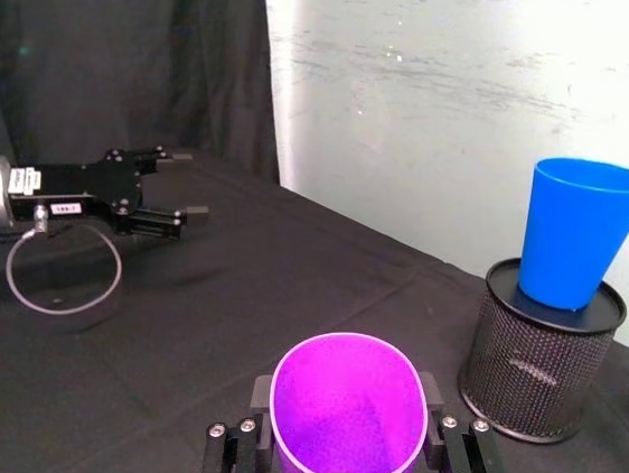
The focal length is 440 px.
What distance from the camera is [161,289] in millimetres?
438

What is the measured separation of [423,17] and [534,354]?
26.21 inches

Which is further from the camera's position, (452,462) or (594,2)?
(594,2)

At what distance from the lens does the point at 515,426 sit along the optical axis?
0.294 m

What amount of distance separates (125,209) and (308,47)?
0.747 m

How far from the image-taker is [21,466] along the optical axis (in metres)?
0.264

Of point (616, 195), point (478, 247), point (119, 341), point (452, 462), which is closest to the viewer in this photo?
point (452, 462)

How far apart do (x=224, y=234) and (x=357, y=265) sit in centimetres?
17.3

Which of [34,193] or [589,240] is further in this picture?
[34,193]

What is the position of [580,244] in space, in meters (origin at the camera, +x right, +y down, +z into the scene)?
(0.149, 0.005, 0.247)

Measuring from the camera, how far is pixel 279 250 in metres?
0.521

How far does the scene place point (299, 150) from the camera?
1102mm

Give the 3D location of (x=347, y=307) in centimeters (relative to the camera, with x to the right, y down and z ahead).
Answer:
(3.2, 6.9, 42.4)

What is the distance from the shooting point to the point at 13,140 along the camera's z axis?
75.3 centimetres

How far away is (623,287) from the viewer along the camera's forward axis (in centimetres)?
64.6

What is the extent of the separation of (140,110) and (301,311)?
24.29 inches

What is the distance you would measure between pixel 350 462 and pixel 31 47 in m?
0.828

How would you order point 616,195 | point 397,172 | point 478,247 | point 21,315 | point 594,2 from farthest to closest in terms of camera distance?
point 397,172 → point 478,247 → point 594,2 → point 21,315 → point 616,195

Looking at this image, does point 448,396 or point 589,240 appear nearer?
point 589,240

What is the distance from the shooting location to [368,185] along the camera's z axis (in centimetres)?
96.5

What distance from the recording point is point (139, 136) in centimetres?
85.7

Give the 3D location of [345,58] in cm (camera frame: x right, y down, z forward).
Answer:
(6.3, -36.3, 90.9)

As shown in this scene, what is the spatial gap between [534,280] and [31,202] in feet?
1.201
